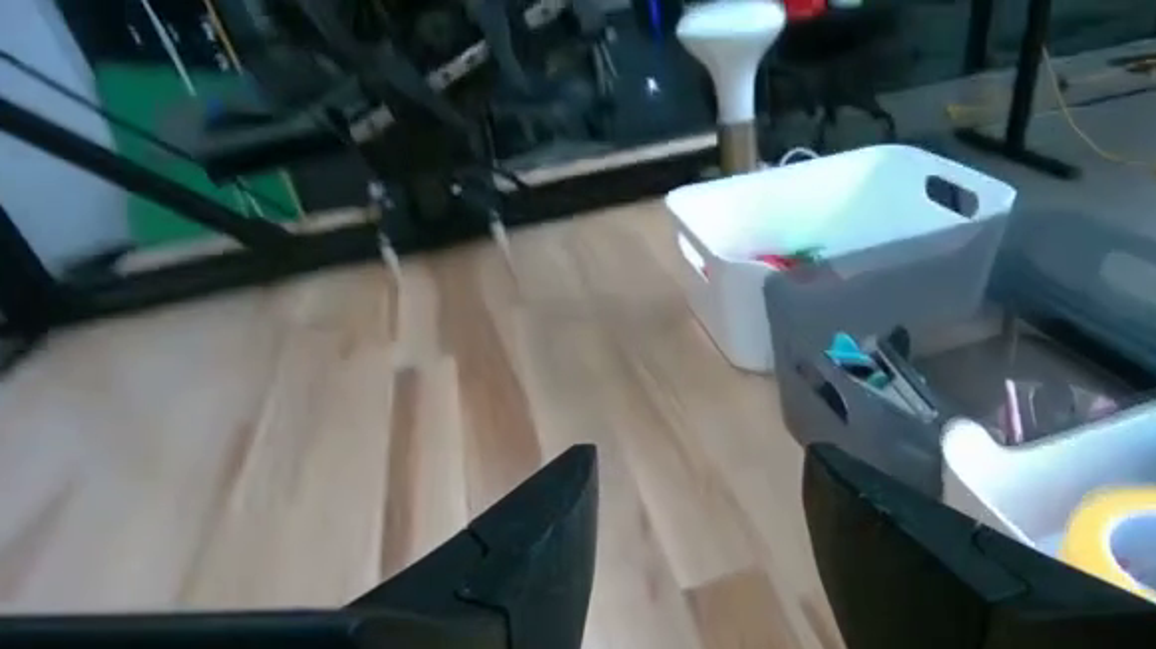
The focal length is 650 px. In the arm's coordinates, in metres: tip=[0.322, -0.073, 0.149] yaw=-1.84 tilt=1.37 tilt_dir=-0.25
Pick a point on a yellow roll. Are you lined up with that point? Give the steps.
Yellow roll: at (1145, 538)
Where the gripper would land if it went straight down: below the picture
Error right in the picture ≈ 0.145 m
Error up in the picture ≈ 0.066 m
Picture right, in the arm's axes = (cos(yaw), sin(yaw)) = (cos(-1.84), sin(-1.84)) = (-0.266, -0.964)
Picture up, in the arm's axes = (-sin(yaw), cos(yaw)) = (0.964, -0.266)
Move = error right * picture right + error up * picture up = 0.145 * (-0.266, -0.964) + 0.066 * (0.964, -0.266) = (0.025, -0.157) m
New position = tip + move = (0.322, -0.073) + (0.025, -0.157) = (0.347, -0.230) m
Distance to move = sqrt(0.025^2 + (-0.157)^2) = 0.159 m
Lined up (within 0.02 m)? 0.159 >= 0.02, so no
